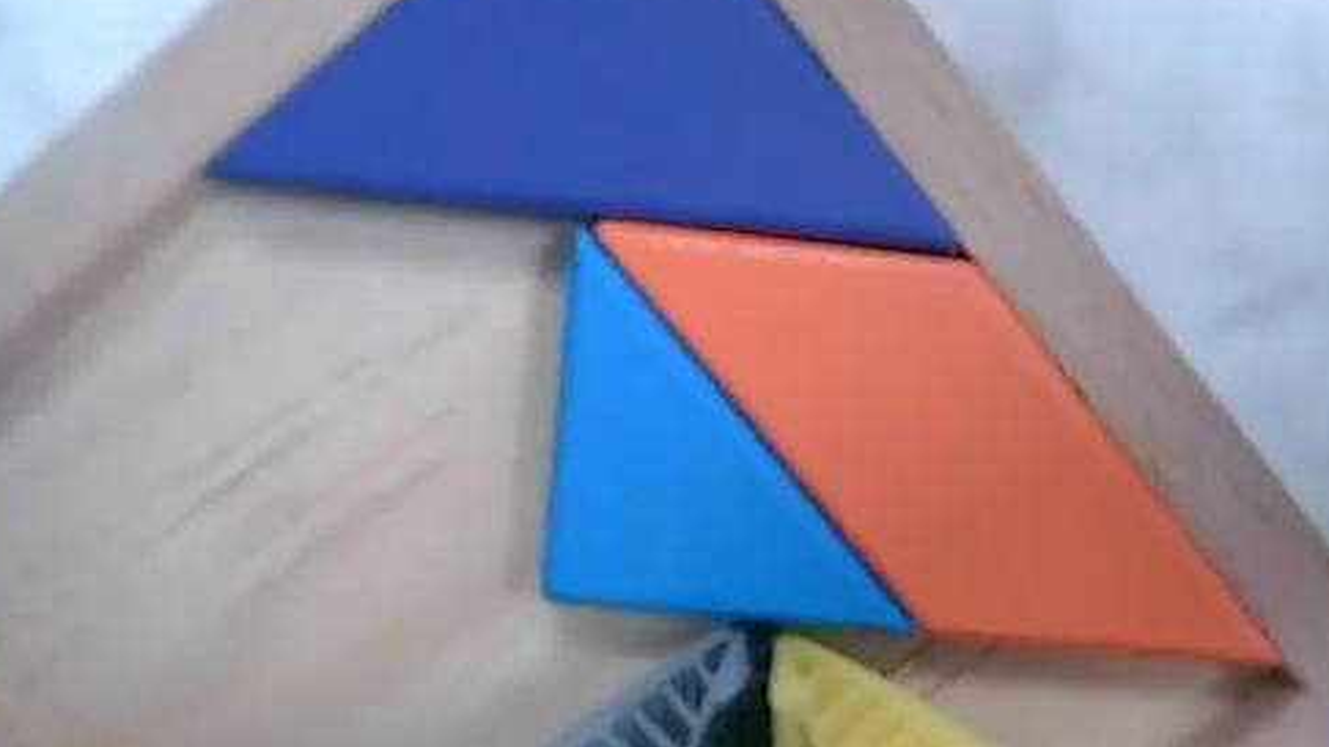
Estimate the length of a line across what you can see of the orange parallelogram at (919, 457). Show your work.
True size ~ 2.5 cm
Opposite edges: (836, 526), (1048, 352)
Apparent size = sqrt((1048 - 836)**2 + (526 - 352)**2) = 274 px
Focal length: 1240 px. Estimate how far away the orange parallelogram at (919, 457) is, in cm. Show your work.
Distance = focal length * true size / apparent size = 1240 * 2.5 / 274 = 11.3 cm
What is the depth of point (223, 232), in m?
0.115
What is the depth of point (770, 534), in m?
0.113
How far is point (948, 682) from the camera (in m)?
0.123
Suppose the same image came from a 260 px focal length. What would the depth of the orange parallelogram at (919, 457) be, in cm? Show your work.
Distance = focal length * true size / apparent size = 260 * 2.5 / 274 = 2.4 cm
